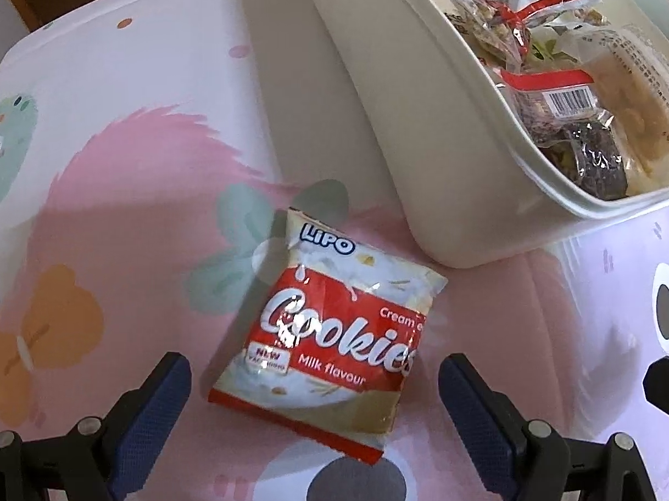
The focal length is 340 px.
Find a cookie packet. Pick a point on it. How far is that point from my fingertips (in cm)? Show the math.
Where the fingertips would meet: at (309, 354), depth ~ 13.1 cm
Cookie packet: at (331, 333), depth ~ 11.4 cm
Forward = object depth - fingertip depth = 11.4 - 13.1 = -1.7 cm
Right of the fingertips ~ 0.8 cm
Down from the fingertips ~ -1.2 cm
Straight-line distance = sqrt(forward**2 + right**2 + down**2) = sqrt((-1.7)**2 + 0.8**2 + (-1.2)**2) = 2.2 cm
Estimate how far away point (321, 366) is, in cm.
11.2
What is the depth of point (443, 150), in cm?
8.6
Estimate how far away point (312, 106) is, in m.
0.154
